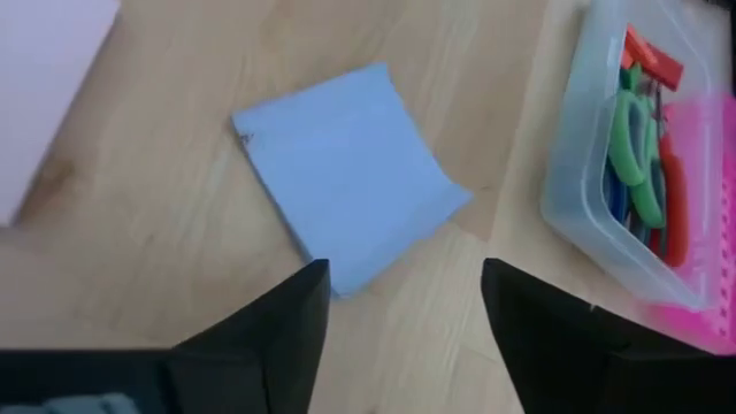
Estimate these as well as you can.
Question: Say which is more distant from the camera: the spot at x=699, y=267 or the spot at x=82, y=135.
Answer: That's the spot at x=699, y=267.

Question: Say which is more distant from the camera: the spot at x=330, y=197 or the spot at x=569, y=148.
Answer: That's the spot at x=569, y=148.

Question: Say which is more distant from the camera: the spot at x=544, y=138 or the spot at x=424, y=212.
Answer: That's the spot at x=544, y=138.

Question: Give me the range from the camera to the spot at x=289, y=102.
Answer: Somewhere near 14.2 centimetres.

